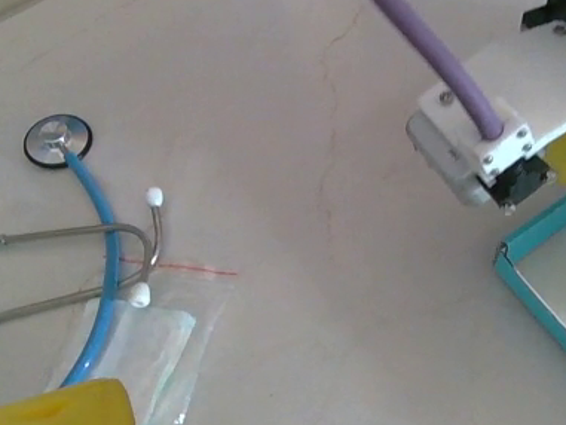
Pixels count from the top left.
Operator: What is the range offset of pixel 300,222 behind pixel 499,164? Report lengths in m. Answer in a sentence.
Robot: Behind pixel 499,164, at a greater camera distance, sits pixel 300,222, by 0.176 meters.
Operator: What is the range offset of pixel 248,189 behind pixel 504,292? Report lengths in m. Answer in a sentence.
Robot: Behind pixel 504,292, at a greater camera distance, sits pixel 248,189, by 0.072 meters.
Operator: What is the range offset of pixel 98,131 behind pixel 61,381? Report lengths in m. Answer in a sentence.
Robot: Behind pixel 61,381, at a greater camera distance, sits pixel 98,131, by 0.102 meters.
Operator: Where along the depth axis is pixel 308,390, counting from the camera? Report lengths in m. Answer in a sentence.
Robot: From the lens, pixel 308,390 is about 0.310 meters away.
